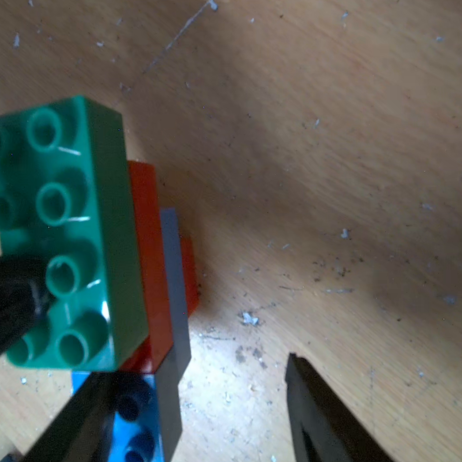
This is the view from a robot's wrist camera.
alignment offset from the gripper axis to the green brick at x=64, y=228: 3.2 cm left, 5.2 cm up
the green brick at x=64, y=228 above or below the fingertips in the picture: above
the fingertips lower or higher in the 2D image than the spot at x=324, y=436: higher
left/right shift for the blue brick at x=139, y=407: 1.6 cm left
